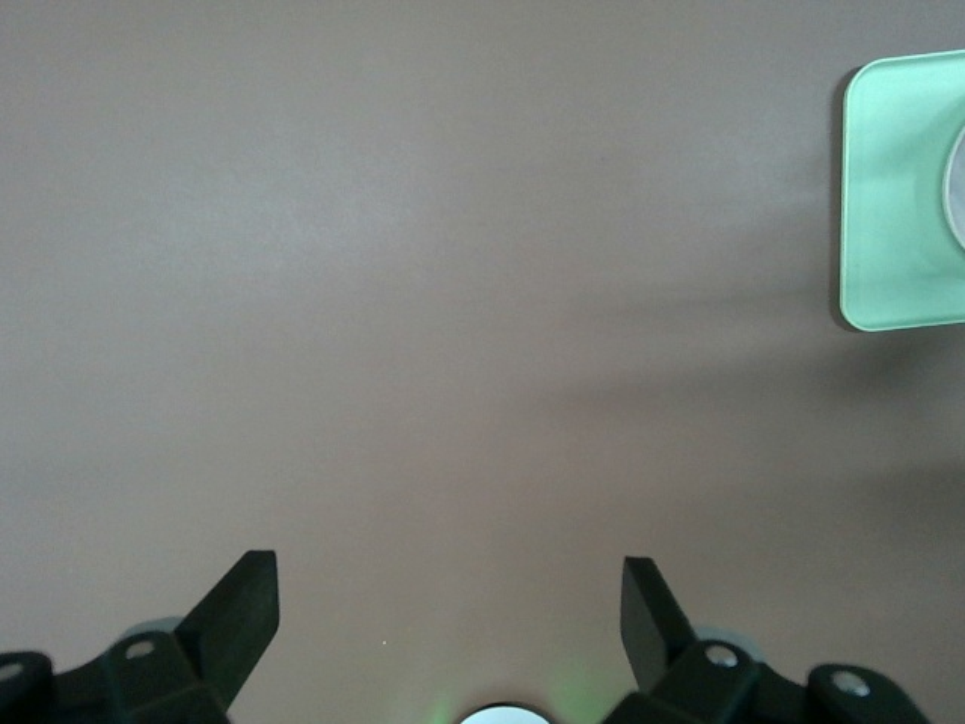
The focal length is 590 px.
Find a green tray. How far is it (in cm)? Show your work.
Position in the image: (902, 257)
Edge pixels: (902, 58), (902, 328)
Size in pixels = 328 - 58 = 270 px
Real size ≈ 26.7 cm
Depth = focal length * real size / size in pixels = 590 * 26.7 / 270 = 58.3 cm
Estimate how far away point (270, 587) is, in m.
0.147
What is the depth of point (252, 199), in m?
0.588
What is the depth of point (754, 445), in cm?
64.3
